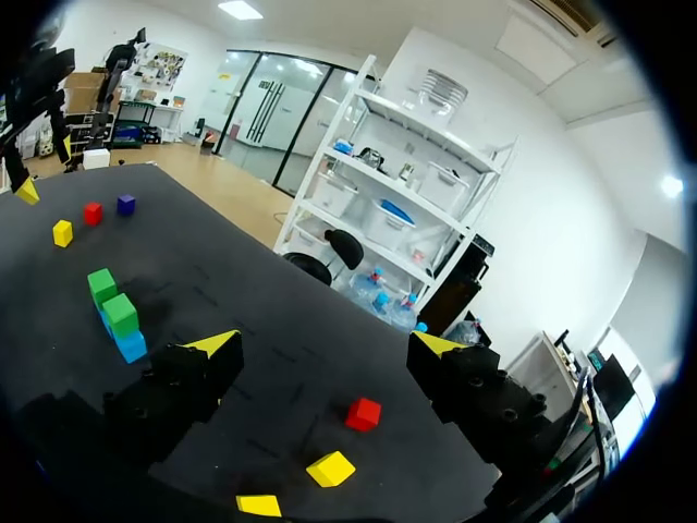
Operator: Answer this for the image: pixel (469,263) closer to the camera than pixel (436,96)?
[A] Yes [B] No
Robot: [B]
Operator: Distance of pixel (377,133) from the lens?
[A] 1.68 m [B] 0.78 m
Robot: [A]
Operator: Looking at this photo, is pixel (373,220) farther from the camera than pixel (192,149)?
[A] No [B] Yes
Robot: [A]
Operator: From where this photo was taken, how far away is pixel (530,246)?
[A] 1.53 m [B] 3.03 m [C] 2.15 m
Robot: [A]
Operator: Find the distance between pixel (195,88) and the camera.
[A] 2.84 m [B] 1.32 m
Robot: [A]
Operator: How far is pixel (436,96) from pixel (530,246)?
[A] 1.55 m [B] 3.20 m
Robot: [A]
